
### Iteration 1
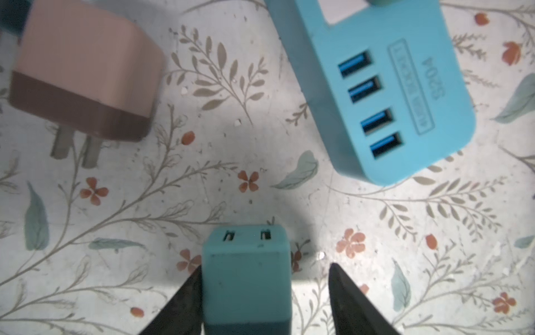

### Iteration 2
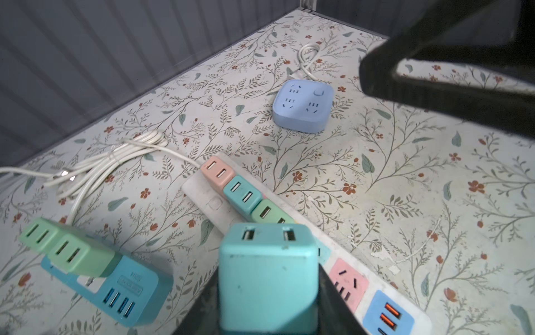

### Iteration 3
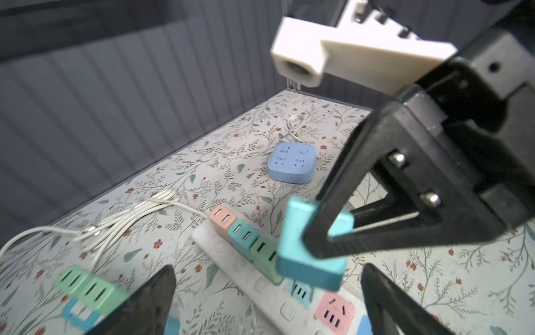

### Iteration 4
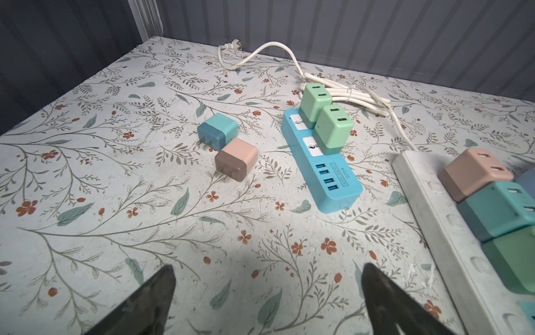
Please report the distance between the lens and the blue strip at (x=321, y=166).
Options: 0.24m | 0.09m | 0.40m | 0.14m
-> 0.24m
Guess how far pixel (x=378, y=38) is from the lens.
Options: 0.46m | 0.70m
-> 0.46m
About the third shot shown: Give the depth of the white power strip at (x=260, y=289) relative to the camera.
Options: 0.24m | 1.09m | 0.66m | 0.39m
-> 0.24m
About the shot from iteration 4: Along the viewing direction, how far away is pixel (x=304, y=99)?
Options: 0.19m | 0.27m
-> 0.27m
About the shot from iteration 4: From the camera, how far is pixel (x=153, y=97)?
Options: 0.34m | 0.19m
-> 0.34m
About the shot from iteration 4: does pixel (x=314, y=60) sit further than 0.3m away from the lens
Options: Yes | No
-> Yes
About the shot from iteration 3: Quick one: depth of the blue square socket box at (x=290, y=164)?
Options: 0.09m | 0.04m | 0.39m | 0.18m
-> 0.39m
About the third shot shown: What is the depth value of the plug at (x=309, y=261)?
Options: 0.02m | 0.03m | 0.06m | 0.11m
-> 0.11m
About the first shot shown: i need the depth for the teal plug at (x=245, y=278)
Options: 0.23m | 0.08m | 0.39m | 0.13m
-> 0.08m
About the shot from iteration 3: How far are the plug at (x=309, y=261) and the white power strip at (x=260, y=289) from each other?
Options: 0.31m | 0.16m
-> 0.16m
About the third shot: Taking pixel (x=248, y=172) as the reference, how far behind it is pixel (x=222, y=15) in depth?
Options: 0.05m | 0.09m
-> 0.09m
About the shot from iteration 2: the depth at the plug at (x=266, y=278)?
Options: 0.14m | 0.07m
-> 0.07m
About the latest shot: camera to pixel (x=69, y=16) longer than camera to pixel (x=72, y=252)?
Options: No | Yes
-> Yes
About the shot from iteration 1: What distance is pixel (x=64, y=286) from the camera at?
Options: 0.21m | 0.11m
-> 0.11m
